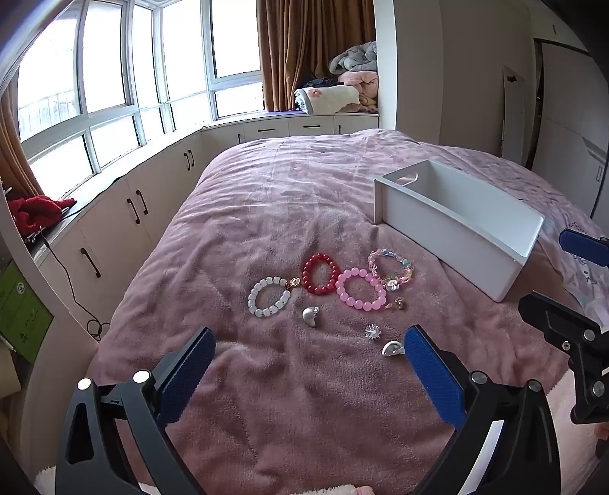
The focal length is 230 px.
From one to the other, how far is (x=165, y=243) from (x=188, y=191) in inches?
45.66

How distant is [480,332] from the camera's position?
9.76 inches

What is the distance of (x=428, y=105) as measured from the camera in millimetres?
1216

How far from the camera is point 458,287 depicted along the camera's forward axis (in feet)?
1.010

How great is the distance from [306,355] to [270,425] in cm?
9.2

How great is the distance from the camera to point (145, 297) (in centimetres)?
30.2

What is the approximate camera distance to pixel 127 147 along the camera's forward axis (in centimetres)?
136.8

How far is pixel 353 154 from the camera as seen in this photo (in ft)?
2.396

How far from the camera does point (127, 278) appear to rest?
766mm

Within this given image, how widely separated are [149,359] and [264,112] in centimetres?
231.7

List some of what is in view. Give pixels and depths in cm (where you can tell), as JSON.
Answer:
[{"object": "silver charm", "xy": [312, 316], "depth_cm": 28.8}, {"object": "empty white box", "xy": [449, 219], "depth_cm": 29.3}, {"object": "red cloth", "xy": [36, 211]}]

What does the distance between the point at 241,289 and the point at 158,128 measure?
2.547 meters

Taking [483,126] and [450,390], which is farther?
[483,126]

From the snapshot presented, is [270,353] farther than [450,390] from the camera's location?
Yes

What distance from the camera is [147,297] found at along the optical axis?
0.995 feet

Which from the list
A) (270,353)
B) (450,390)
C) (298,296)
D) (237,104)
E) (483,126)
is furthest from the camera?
(237,104)

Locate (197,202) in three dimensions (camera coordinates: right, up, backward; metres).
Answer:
(-0.280, 0.155, -0.537)

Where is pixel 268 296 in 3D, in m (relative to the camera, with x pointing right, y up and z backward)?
(-0.053, -0.046, -0.321)
